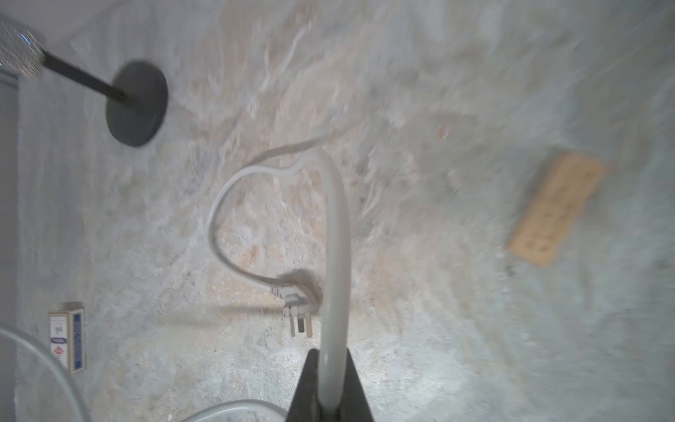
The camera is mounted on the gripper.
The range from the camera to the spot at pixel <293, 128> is 10.2 inches.
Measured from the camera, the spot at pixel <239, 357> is 10.7 inches away.
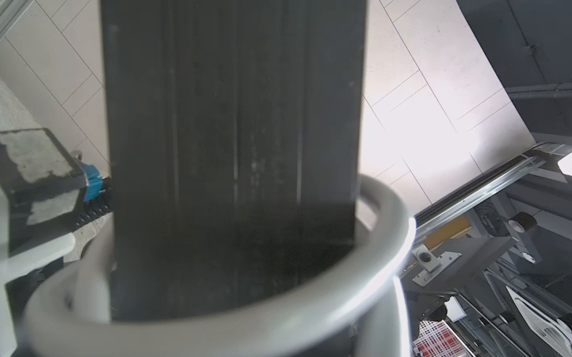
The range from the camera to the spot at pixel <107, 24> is 1.9 inches.
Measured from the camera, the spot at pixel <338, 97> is 2.3 inches away.
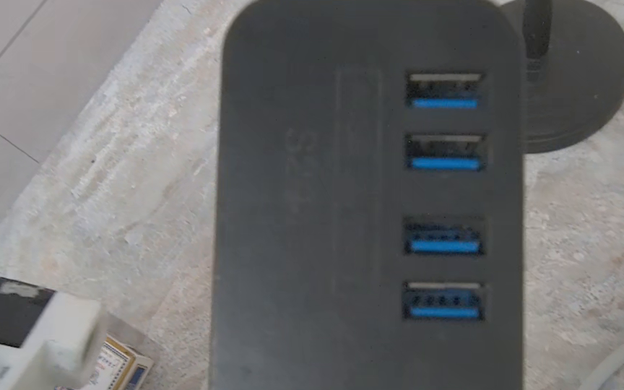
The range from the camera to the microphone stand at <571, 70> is 11.8 inches.
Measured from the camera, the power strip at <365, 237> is 3.1 inches away.
